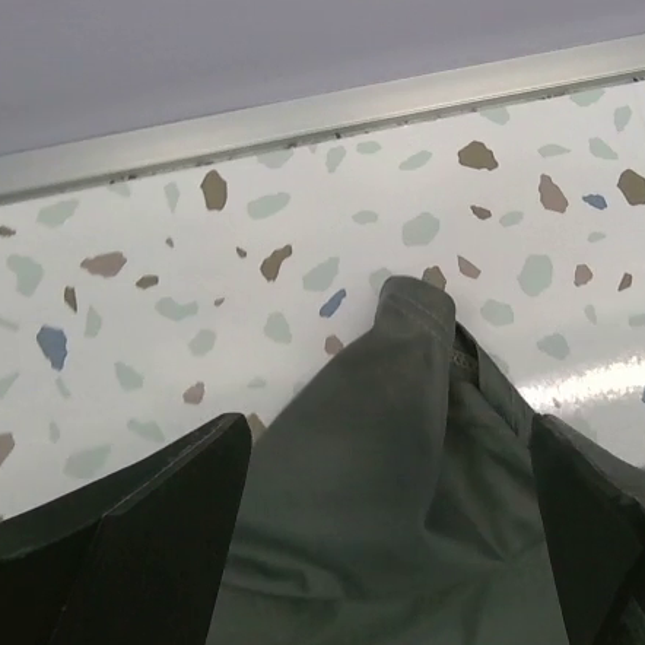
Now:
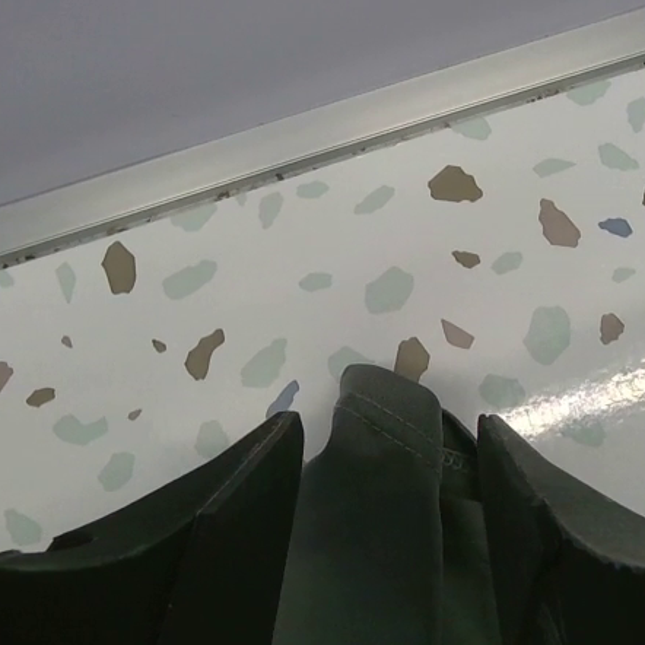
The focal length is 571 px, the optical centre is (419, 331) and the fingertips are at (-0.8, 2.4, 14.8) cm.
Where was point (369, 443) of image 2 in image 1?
[402, 330]
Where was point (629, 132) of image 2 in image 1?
[614, 131]
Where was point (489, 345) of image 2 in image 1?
[491, 277]
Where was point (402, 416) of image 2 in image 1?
[427, 314]
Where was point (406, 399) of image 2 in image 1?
[433, 299]
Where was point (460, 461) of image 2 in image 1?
[461, 359]
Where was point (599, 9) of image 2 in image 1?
[602, 33]
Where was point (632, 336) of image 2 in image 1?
[597, 283]
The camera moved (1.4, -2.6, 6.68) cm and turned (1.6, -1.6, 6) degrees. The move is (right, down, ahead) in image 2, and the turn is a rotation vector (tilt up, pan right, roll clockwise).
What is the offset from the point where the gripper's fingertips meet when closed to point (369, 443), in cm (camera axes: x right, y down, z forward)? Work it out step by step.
In image 1: (402, 330)
Lens distortion: small
Corrected for the turn = (402, 330) rotated by (-1.6, 1.6, -6) degrees = (419, 347)
Parallax in y = 347 - 443 = -96 px
Pixels from centre = 347 - 331 = 16 px
Depth = (focal length * move down - pixels from centre * move ahead) / parallax = (571 * (-2.6) - 16 * 6.68) / (-96) = (-1484.6 - 106.88) / (-96) = -1591.48 / (-96) = 16.6 cm
Right of the camera = (x - centre x) * depth / focal length = (369 - 419) * 16.6 / 571 = -1.5 cm
Down from the camera = (y - centre y) * depth / focal length = (443 - 331) * 16.6 / 571 = 3.3 cm
From the fingertips = (right, down, depth) - fingertips = (-1.5, 3.3, 16.6) - (-0.8, 2.4, 14.8) = (-0.7, 0.9, 1.8) cm
Between the fingers? no
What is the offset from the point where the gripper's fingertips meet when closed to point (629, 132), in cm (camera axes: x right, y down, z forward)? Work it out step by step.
In image 1: (614, 131)
Lens distortion: small, but there's too little parallax to triangulate reliably
Depth ≈ 21.3 cm
Right of the camera = (x - centre x) * depth / focal length = (629 - 419) * 21.3 / 571 = 7.8 cm
Down from the camera = (y - centre y) * depth / focal length = (132 - 331) * 21.3 / 571 = -7.4 cm
From the fingertips = (right, down, depth) - fingertips = (7.8, -7.4, 21.3) - (-0.8, 2.4, 14.8) = (8.6, -9.8, 6.5) cm
Between the fingers? no
